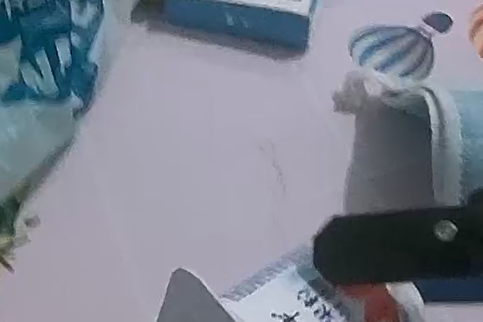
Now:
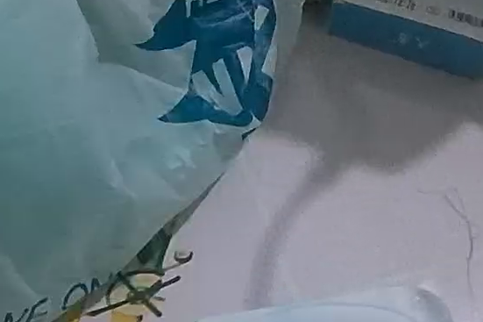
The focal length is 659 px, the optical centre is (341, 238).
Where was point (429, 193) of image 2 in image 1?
[247, 150]
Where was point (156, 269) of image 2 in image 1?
[9, 232]
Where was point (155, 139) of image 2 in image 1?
out of view
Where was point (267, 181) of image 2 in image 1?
[104, 152]
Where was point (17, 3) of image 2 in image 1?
out of view
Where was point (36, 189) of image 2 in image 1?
out of view
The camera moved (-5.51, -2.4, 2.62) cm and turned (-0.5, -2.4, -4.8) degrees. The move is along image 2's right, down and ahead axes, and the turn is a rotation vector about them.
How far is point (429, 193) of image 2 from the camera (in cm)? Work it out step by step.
Match in image 1: (247, 150)
Lens distortion: small
Without the rotation = (247, 150) rotated by (0.5, 2.4, 4.8) degrees = (283, 138)
Shift in x = 283 − 429 = -146 px
Pixels from centre = 283 − 341 = -58 px
Depth = (focal length × move right − pixels from centre × move ahead) ÷ shift = (659 × (-5.51) − (-58) × 2.62) ÷ (-146) = (-3631.09 − (-151.96)) ÷ (-146) = -3479.13 ÷ (-146) = 23.8 cm
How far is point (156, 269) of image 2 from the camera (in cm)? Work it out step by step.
Match in image 1: (9, 232)
Lens distortion: too large to triangulate
Depth ≈ 20.4 cm
